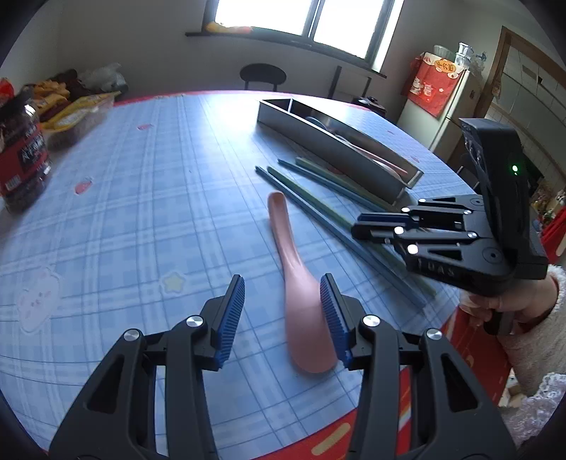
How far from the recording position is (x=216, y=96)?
0.439 meters

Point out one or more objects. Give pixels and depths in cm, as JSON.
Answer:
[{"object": "pink spoon", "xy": [301, 293], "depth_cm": 13.8}, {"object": "black chair", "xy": [263, 76], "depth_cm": 94.6}, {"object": "tray", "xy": [318, 138], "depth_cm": 28.4}]

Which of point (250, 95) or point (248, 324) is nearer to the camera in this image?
point (248, 324)

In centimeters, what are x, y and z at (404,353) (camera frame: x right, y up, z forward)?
(4.4, -4.6, 6.1)

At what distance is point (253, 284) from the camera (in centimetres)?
14.8

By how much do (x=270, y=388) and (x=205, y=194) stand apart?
17.1cm

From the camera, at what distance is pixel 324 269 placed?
170 millimetres

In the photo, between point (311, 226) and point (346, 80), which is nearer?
point (311, 226)

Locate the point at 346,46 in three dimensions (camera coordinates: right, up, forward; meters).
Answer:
(0.508, 1.444, 1.240)

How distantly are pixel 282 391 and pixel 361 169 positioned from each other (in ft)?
0.830

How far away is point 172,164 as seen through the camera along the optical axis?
221 mm

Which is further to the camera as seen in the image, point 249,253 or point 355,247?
point 355,247

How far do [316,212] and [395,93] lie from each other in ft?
6.956

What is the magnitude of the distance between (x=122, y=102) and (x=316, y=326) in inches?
23.43

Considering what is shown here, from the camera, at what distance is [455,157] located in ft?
5.264

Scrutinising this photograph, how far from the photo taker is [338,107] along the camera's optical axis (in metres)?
0.581

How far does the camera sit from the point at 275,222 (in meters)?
0.184

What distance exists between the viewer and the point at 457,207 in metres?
0.155
